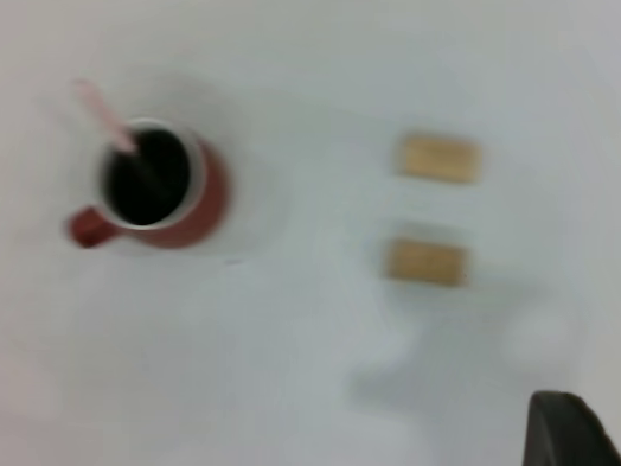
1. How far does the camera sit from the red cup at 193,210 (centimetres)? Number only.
53.2
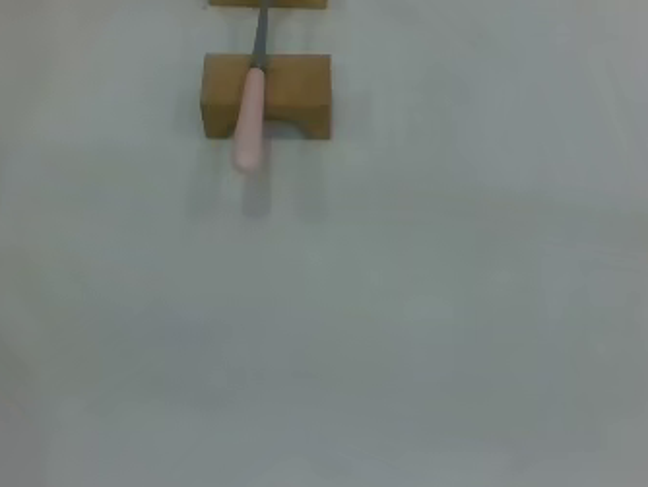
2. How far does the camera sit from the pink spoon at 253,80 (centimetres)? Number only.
54.6
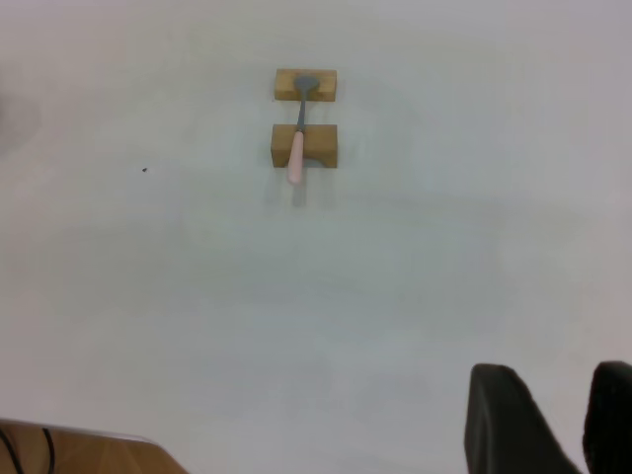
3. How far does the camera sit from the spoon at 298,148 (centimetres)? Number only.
53.6
